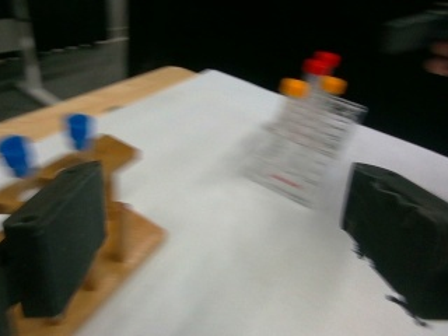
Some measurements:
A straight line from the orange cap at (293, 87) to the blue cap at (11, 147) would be 24.4 cm long.
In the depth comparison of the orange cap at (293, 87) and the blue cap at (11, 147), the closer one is the blue cap.
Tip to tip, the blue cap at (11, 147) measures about 2.0 cm.
